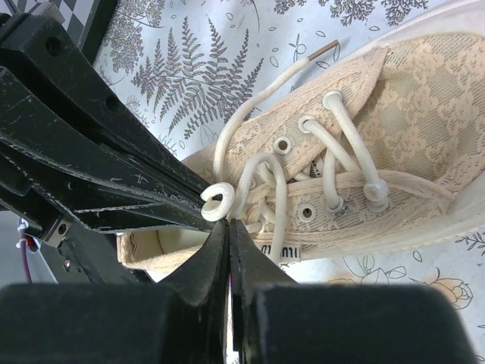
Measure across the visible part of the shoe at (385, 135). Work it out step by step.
Actual span ≈ 9.0 cm
Edge pixels: (353, 52), (428, 243)
Apparent span = √((428 - 353)² + (243 - 52)²) = 205 px
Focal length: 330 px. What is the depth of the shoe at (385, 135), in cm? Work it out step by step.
Distance = focal length × actual span / apparent span = 330 × 9.0 / 205 = 14.5 cm
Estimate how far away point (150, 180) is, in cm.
15.1
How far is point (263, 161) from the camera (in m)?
0.163
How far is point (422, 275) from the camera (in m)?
0.173
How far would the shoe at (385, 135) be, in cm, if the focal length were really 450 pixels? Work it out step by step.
Distance = focal length × actual span / apparent span = 450 × 9.0 / 205 = 19.8 cm
